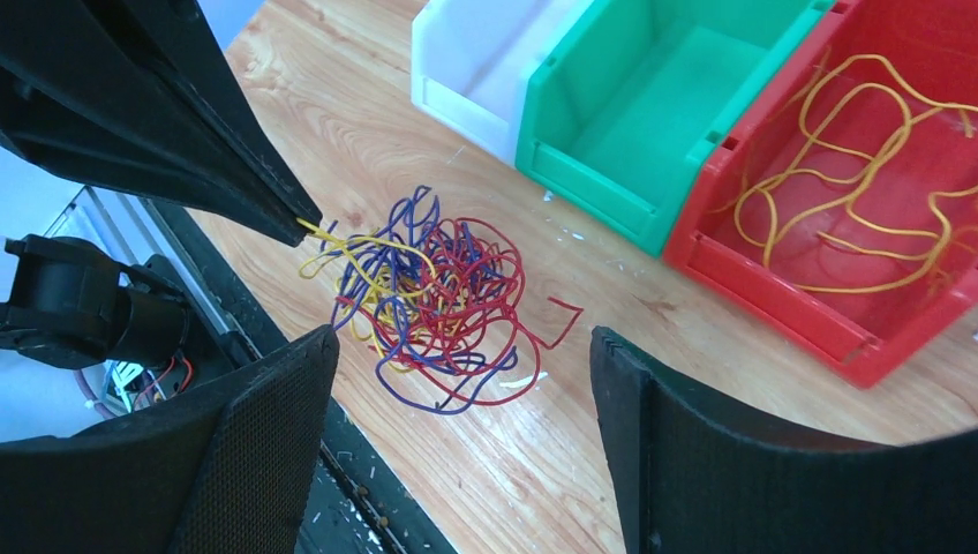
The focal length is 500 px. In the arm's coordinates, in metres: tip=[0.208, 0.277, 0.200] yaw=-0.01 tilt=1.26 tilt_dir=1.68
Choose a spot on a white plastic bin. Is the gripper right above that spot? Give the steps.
White plastic bin: pixel (483, 40)
Where the gripper would land: (584, 406)
Gap right in the picture ≈ -0.057 m
Gap up in the picture ≈ 0.296 m
Picture right, in the arm's axes = (cos(yaw), sin(yaw)) = (cos(-0.01), sin(-0.01)) = (1.000, -0.010)
Picture up, in the arm's axes = (-sin(yaw), cos(yaw)) = (0.010, 1.000)
Move = gap right · picture right + gap up · picture up = -0.057 · (1.000, -0.010) + 0.296 · (0.010, 1.000) = (-0.054, 0.297) m
Goal = tip + move = (0.208, 0.277) + (-0.054, 0.297) = (0.154, 0.574) m
Distance to move = √((-0.054)² + 0.297²) = 0.302 m
Lined up (within 0.02 m)? 0.302 ≥ 0.02, so no
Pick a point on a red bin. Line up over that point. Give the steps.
Red bin: pixel (826, 230)
Where the gripper would land: (584, 406)
Gap right in the picture ≈ 0.150 m
Gap up in the picture ≈ 0.093 m
Picture right, in the arm's axes = (cos(yaw), sin(yaw)) = (cos(-0.01), sin(-0.01)) = (1.000, -0.010)
Picture up, in the arm's axes = (-sin(yaw), cos(yaw)) = (0.010, 1.000)
Move = gap right · picture right + gap up · picture up = 0.150 · (1.000, -0.010) + 0.093 · (0.010, 1.000) = (0.151, 0.091) m
Goal = tip + move = (0.208, 0.277) + (0.151, 0.091) = (0.359, 0.368) m
Distance to move = √(0.151² + 0.091²) = 0.176 m
Lined up to begin with (within 0.02 m)? 0.176 ≥ 0.02, so no
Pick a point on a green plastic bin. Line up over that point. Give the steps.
Green plastic bin: pixel (649, 80)
Where the gripper would land: (584, 406)
Gap right in the picture ≈ 0.067 m
Gap up in the picture ≈ 0.230 m
Picture right, in the arm's axes = (cos(yaw), sin(yaw)) = (cos(-0.01), sin(-0.01)) = (1.000, -0.010)
Picture up, in the arm's axes = (-sin(yaw), cos(yaw)) = (0.010, 1.000)
Move = gap right · picture right + gap up · picture up = 0.067 · (1.000, -0.010) + 0.230 · (0.010, 1.000) = (0.069, 0.229) m
Goal = tip + move = (0.208, 0.277) + (0.069, 0.229) = (0.277, 0.506) m
Distance to move = √(0.069² + 0.229²) = 0.239 m
Lined up to begin with (within 0.02 m)? 0.239 ≥ 0.02, so no
